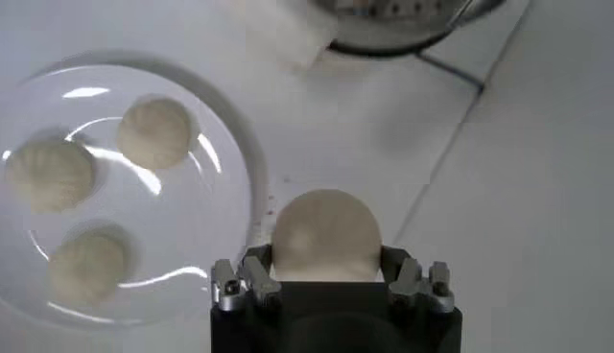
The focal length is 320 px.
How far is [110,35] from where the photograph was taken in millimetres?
393

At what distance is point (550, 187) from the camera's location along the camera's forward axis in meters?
0.590

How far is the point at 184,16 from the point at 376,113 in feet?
0.987

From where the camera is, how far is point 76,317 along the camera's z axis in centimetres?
41.5

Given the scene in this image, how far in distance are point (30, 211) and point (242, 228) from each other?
0.865ft

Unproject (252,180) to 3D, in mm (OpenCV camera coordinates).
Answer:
(-84, 4, 456)

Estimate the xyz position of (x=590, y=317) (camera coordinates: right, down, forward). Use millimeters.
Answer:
(589, 295, 658)

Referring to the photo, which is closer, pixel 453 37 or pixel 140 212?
pixel 140 212

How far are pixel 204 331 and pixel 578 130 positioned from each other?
2.452ft

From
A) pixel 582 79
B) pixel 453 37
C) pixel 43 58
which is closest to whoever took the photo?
pixel 43 58

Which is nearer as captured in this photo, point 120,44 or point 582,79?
point 120,44

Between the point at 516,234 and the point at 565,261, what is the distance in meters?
0.144

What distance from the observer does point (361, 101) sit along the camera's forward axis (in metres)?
0.479

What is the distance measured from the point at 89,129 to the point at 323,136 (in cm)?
31.0

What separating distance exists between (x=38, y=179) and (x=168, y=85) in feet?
0.651

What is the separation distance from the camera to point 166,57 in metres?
0.411

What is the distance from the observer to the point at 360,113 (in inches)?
18.93

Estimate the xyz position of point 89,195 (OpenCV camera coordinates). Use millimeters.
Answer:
(-288, 23, 406)

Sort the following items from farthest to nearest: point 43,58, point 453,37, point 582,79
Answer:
point 582,79, point 453,37, point 43,58

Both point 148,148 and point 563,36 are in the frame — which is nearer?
point 148,148

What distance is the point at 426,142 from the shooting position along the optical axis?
511mm

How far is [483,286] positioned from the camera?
57.6 cm

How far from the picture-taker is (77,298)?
1.341ft
